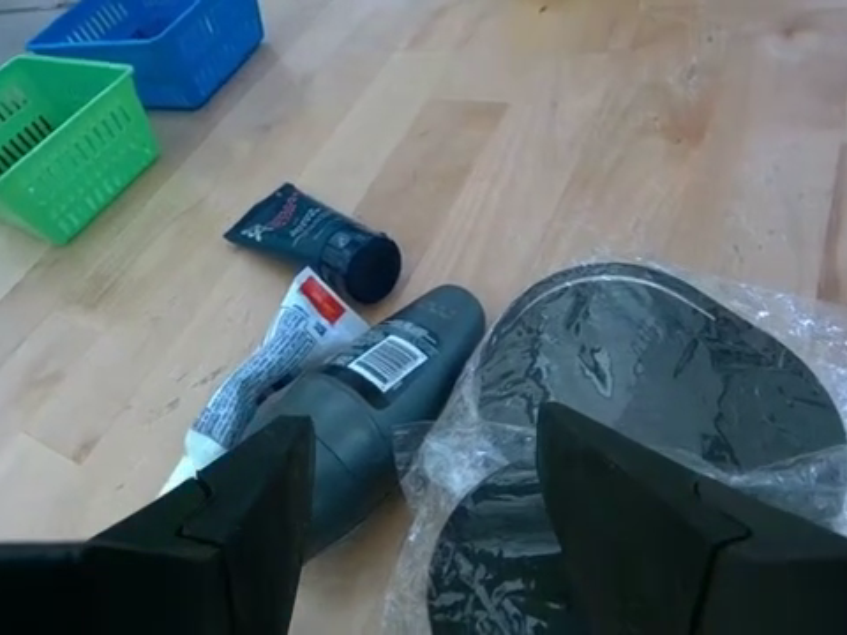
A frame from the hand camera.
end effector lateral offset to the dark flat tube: 3.4cm to the left
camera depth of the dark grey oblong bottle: 17.9cm
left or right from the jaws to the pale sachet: Left
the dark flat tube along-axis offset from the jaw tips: 14.5cm
